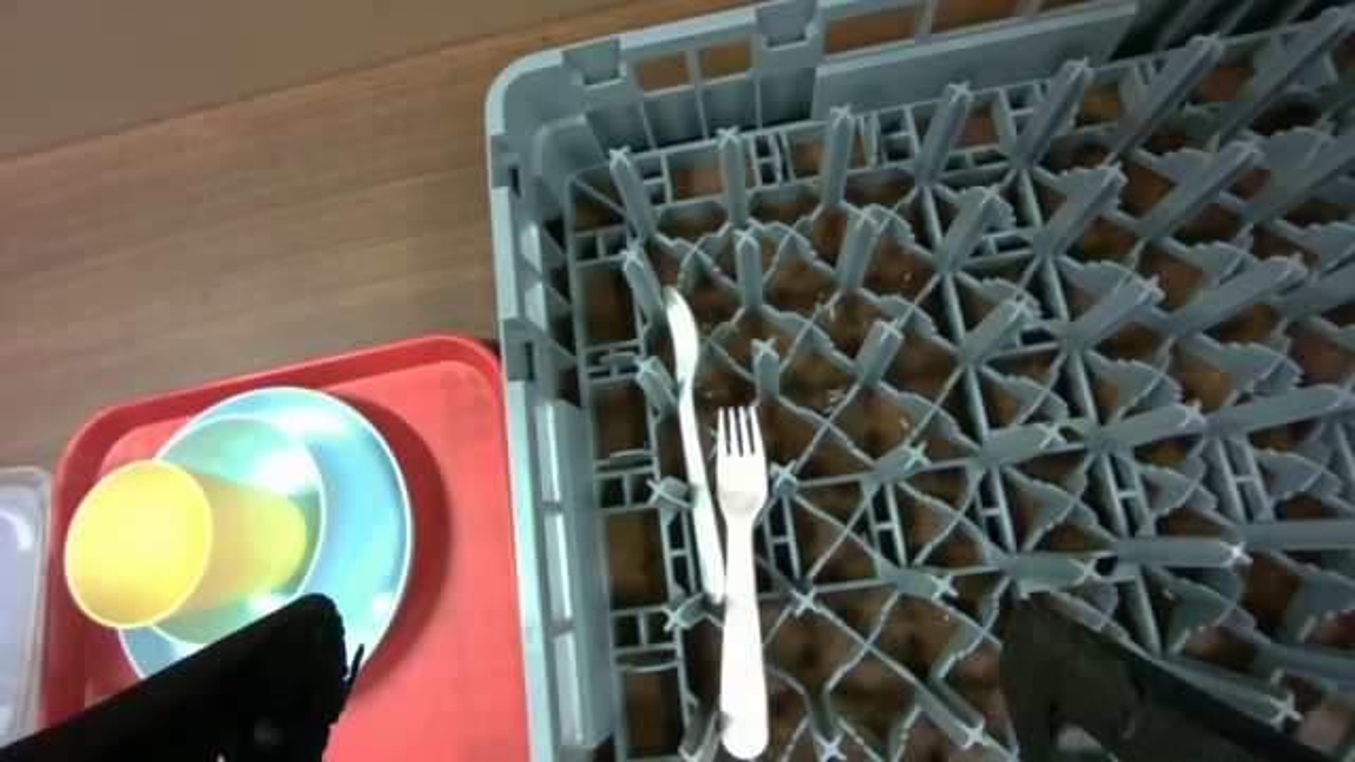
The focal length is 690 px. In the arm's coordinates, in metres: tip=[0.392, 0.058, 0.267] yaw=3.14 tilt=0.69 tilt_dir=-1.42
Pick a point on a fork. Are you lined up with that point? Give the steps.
Fork: at (737, 553)
Going straight down, the gripper lands at: (735, 579)
Offset right in the image ~ 0.001 m
Offset up in the image ~ 0.012 m
Image right, in the arm's axes = (cos(yaw), sin(yaw)) = (cos(3.14), sin(3.14)) = (-1.000, 0.002)
Image up, in the arm's axes = (-sin(yaw), cos(yaw)) = (-0.002, -1.000)
Move = offset right * image right + offset up * image up = 0.001 * (-1.000, 0.002) + 0.012 * (-0.002, -1.000) = (-0.001, -0.012) m
Target = tip + move = (0.392, 0.058) + (-0.001, -0.012) = (0.391, 0.046) m
Distance to move = sqrt((-0.001)**2 + (-0.012)**2) = 0.012 m
Lined up (within 0.02 m)? 0.012 < 0.02, so yes
